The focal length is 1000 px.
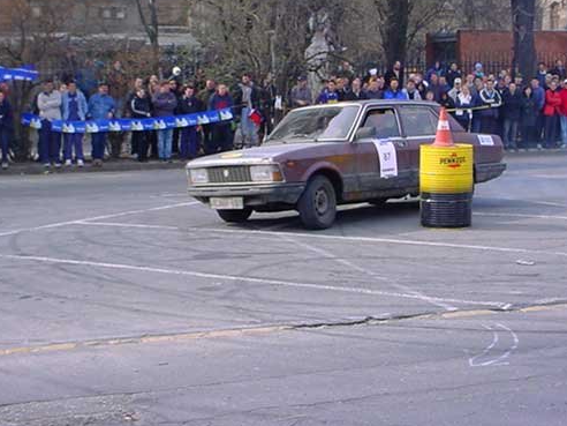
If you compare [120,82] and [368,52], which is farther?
[368,52]

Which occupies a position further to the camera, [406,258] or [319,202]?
[319,202]

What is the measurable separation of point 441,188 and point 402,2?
18613mm

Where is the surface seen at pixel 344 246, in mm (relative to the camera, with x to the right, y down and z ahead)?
(697, 385, 11593)

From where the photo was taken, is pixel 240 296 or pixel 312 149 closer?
pixel 240 296

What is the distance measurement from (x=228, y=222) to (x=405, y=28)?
18.1 m

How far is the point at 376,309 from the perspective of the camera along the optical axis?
8.37 m

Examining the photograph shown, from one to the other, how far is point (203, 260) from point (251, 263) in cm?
57

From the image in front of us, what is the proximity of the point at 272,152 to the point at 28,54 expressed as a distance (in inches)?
515

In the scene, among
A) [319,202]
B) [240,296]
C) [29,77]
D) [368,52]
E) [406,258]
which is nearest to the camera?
[240,296]

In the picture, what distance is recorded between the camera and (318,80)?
85.5 ft

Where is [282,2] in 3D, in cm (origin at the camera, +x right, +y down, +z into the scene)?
(-1, -521, 2483)

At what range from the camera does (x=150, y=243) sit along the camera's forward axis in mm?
11873

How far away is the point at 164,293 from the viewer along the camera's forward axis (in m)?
9.07

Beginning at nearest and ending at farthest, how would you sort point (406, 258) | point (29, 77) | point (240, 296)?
point (240, 296), point (406, 258), point (29, 77)

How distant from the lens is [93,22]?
2714 centimetres

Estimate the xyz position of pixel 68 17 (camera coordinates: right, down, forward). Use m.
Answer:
(-5.38, -4.87, 24.97)

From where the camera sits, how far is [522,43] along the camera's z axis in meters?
29.9

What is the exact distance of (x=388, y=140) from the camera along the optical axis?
13518 millimetres

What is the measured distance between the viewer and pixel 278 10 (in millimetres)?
24786

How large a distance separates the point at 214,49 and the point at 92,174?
20.5 feet

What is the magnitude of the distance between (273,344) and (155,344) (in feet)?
2.84

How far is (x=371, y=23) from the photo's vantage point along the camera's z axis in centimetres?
3441
